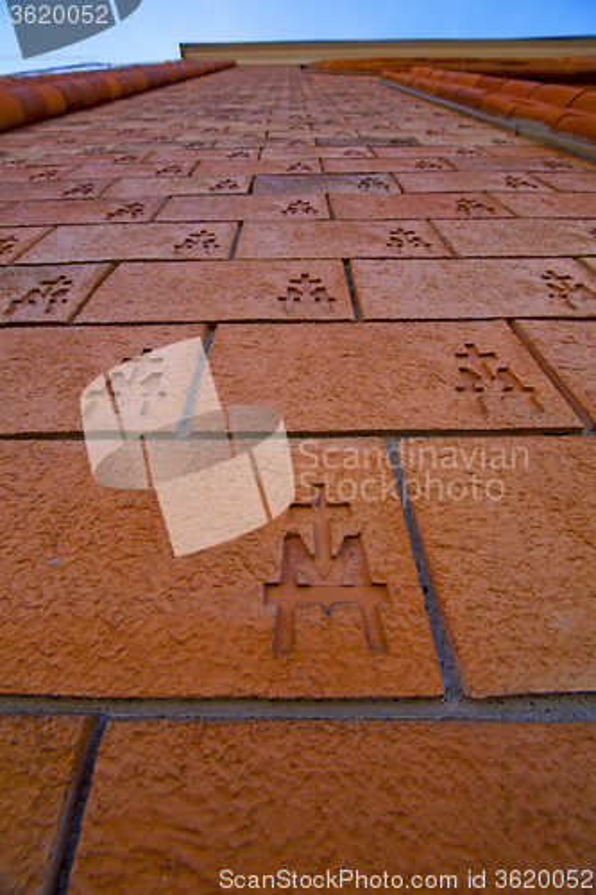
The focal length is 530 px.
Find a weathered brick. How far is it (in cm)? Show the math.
Pixel: (389, 378)
Opposite edges: (210, 364), (557, 392)
Size in pixels = √((557 - 210)² + (392 - 364)²) = 348 px
Real size ≈ 28.0 cm
Depth = focal length · real size / size in pixels = 530 · 28.0 / 348 = 42.6 cm
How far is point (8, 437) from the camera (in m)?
0.388
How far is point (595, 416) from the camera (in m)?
0.392
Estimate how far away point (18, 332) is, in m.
0.487
